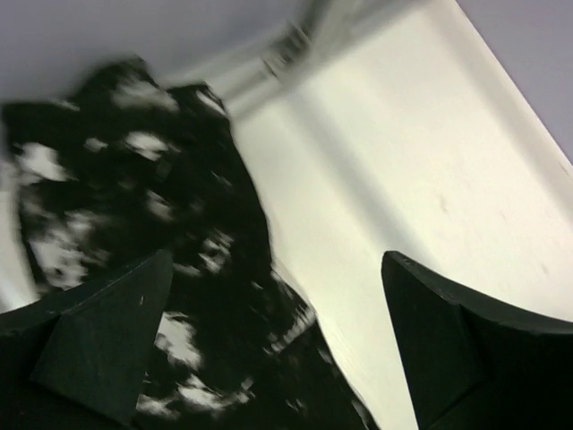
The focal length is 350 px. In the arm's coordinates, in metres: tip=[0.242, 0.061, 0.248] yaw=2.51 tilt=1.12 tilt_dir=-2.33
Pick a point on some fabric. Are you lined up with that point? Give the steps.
Fabric: at (132, 170)
Spot straight below the gripper: (232, 279)
Gap right in the image: about -0.098 m
Gap up in the image: about 0.100 m
Image right, in the arm's axes = (cos(yaw), sin(yaw)) = (cos(2.51), sin(2.51)) = (-0.807, 0.590)
Image up, in the arm's axes = (-sin(yaw), cos(yaw)) = (-0.590, -0.807)
Move = gap right * image right + gap up * image up = -0.098 * (-0.807, 0.590) + 0.100 * (-0.590, -0.807) = (0.020, -0.139) m
Goal = tip + move = (0.242, 0.061) + (0.020, -0.139) = (0.262, -0.078) m
Distance to move = sqrt(0.020^2 + (-0.139)^2) = 0.140 m
Lined up (within 0.02 m)? 0.140 >= 0.02, so no
